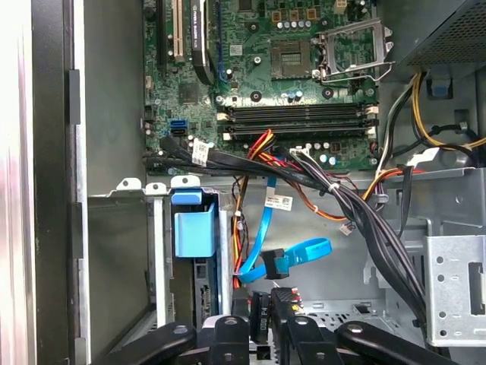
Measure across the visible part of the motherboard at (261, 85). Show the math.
True size: about 24.1 cm
Opposite edges: (145, 85), (375, 85)
Apparent size = 375 - 145 = 230 px
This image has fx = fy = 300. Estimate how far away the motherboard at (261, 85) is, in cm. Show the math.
Depth = focal length * true size / apparent size = 300 * 24.1 / 230 = 31.4 cm
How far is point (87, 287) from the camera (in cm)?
16.9
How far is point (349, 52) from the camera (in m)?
0.312
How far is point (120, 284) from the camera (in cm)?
25.5
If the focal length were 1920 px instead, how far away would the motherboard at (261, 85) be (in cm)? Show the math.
Depth = focal length * true size / apparent size = 1920 * 24.1 / 230 = 201.2 cm
